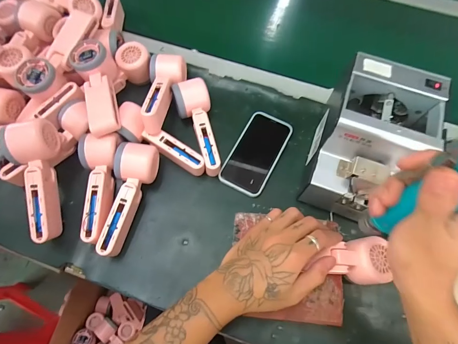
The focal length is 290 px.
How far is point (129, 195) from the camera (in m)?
0.388
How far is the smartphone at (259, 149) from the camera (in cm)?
47.7
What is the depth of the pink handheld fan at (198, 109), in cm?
46.2
